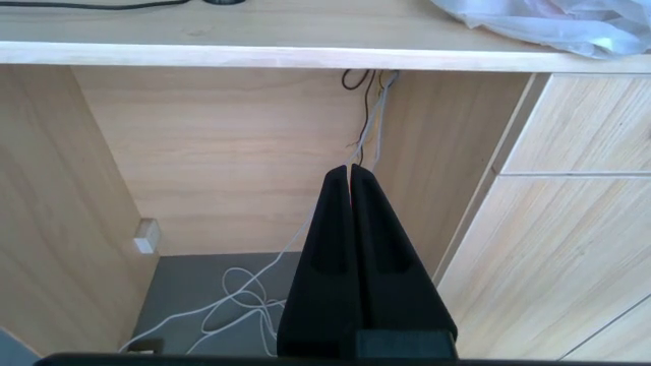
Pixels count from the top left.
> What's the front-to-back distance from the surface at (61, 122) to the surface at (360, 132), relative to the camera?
roughly 19.5 cm
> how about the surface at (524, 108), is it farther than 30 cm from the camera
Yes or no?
yes
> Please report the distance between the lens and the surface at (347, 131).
roughly 91.5 cm
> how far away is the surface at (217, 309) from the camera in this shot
roughly 106.5 cm
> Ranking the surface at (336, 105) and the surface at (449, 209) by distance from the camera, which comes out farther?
the surface at (336, 105)
